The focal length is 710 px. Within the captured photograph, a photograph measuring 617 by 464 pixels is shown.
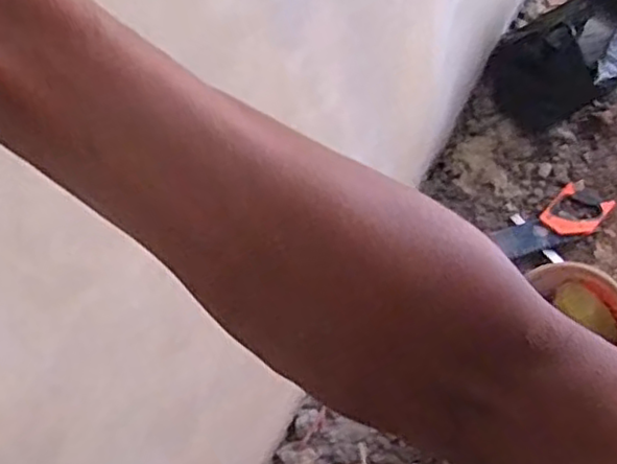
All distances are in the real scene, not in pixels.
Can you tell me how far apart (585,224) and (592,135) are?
0.941 feet

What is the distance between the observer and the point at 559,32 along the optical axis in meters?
1.610

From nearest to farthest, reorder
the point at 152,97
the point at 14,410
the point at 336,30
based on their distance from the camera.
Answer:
the point at 152,97 < the point at 14,410 < the point at 336,30

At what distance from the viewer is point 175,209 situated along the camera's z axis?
0.240 m

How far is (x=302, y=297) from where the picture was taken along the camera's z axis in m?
0.250

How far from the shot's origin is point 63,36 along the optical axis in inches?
8.70

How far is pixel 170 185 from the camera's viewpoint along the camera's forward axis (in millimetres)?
236

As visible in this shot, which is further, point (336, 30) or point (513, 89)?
point (513, 89)

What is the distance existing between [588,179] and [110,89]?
1.614m

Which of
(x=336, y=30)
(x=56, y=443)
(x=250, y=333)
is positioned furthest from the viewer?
(x=336, y=30)

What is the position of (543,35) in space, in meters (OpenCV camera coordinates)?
(0.553, -0.466, 1.614)

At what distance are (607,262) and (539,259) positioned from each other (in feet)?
0.534

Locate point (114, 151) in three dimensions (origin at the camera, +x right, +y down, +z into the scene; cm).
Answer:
(-5.7, -2.5, 23.1)

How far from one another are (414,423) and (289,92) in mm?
563

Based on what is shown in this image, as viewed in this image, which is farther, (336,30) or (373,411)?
(336,30)

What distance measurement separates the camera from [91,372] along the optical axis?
690mm

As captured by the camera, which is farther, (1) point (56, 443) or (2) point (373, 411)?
(1) point (56, 443)

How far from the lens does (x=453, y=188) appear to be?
165.4 centimetres

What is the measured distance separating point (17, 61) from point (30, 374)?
0.452m

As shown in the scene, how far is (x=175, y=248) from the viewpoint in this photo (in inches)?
9.86

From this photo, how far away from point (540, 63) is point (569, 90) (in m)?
0.112

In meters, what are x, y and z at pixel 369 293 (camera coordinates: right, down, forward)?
(0.022, 0.021, 0.247)

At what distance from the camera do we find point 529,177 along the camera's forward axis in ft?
5.461
